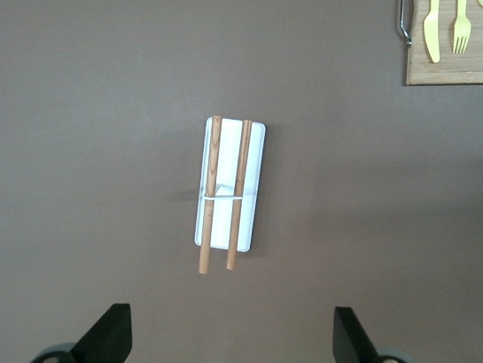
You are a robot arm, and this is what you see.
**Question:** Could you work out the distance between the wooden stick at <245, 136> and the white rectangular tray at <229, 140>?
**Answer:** Best guess: 3.7 inches.

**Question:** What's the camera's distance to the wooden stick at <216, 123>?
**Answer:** I'd estimate 19.4 inches.

